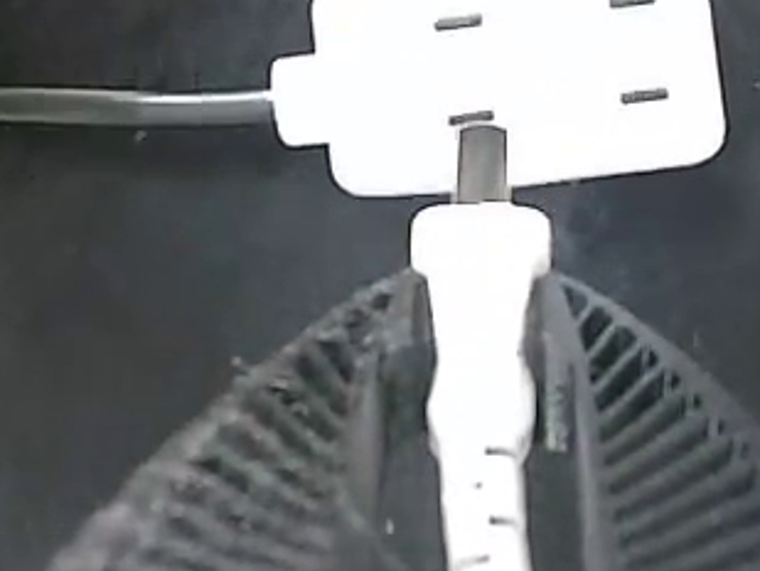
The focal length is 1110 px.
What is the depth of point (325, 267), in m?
0.158
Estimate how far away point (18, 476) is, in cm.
16.0
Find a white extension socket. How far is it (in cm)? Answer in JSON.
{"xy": [569, 43], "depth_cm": 13.6}
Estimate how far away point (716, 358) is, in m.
0.157
